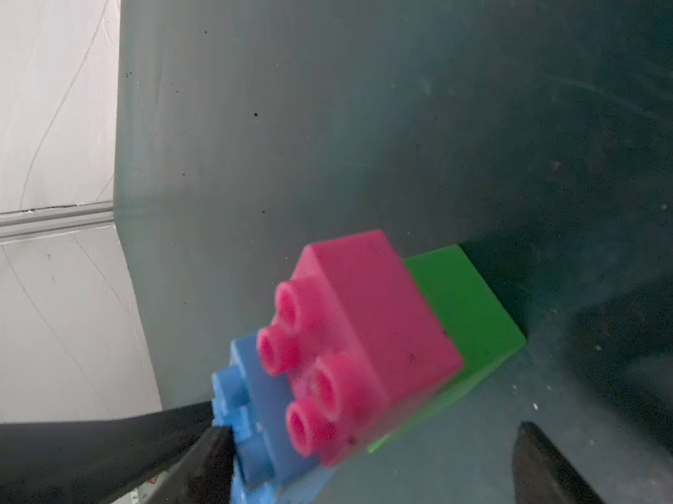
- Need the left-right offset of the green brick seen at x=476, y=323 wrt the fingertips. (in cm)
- 2.9cm to the right
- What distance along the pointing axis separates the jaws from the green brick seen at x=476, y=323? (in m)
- approximately 0.026m
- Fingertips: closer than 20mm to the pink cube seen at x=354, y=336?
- nope
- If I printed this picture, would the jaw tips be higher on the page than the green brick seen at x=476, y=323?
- nope
